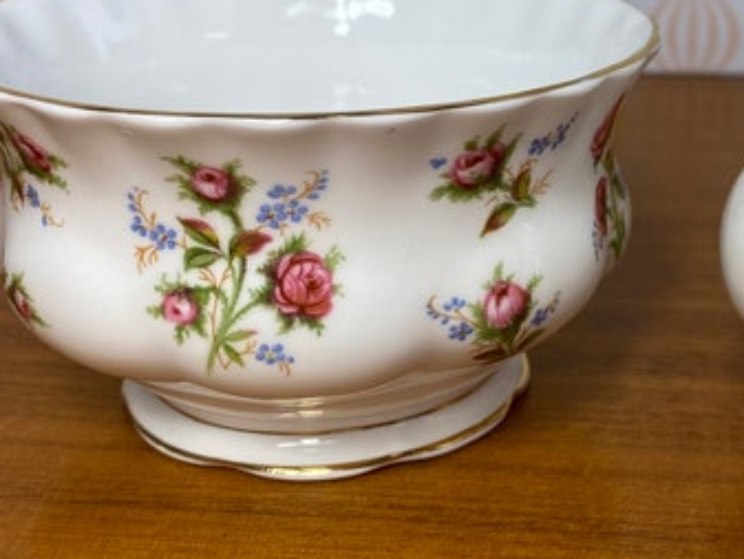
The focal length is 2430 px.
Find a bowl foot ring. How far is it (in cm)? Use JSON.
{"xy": [327, 445], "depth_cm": 37.5}
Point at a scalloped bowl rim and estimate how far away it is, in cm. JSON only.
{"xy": [296, 38], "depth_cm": 45.5}
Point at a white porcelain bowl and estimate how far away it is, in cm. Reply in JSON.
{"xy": [303, 193], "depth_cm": 35.4}
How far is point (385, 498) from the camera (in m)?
0.37
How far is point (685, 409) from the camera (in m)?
0.40
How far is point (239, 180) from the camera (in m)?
0.35
